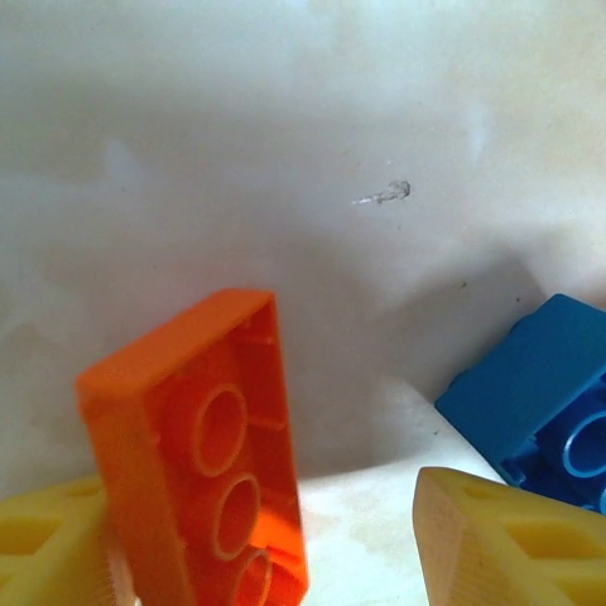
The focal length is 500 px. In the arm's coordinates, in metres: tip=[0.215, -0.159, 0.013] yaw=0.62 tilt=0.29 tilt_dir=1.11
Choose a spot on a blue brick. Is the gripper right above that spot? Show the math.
Blue brick: pixel (578, 418)
Spot straight below the gripper: (283, 488)
Offset right in the image ≈ 0.046 m
Offset up in the image ≈ 0.019 m
Image right, in the arm's axes = (cos(yaw), sin(yaw)) = (cos(0.62), sin(0.62)) = (0.814, 0.581)
Image up, in the arm's axes = (-sin(yaw), cos(yaw)) = (-0.581, 0.814)
Move = offset right · image right + offset up · image up = 0.046 · (0.814, 0.581) + 0.019 · (-0.581, 0.814) = (0.026, 0.042) m
Target = tip + move = (0.215, -0.159) + (0.026, 0.042) = (0.241, -0.117) m
Length of the move = √(0.026² + 0.042²) = 0.049 m
Lined up (within 0.02 m)? 0.049 ≥ 0.02, so no
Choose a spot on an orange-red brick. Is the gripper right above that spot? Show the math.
Orange-red brick: pixel (200, 442)
Spot straight below the gripper: (283, 488)
Offset right in the image ≈ -0.016 m
Offset up in the image ≈ 0.025 m
Image right, in the arm's axes = (cos(yaw), sin(yaw)) = (cos(0.62), sin(0.62)) = (0.814, 0.581)
Image up, in the arm's axes = (-sin(yaw), cos(yaw)) = (-0.581, 0.814)
Move = offset right · image right + offset up · image up = -0.016 · (0.814, 0.581) + 0.025 · (-0.581, 0.814) = (-0.028, 0.011) m
Target = tip + move = (0.215, -0.159) + (-0.028, 0.011) = (0.187, -0.148) m
Length of the move = √((-0.028)² + 0.011²) = 0.030 m
Lined up (within 0.02 m)? 0.030 ≥ 0.02, so no
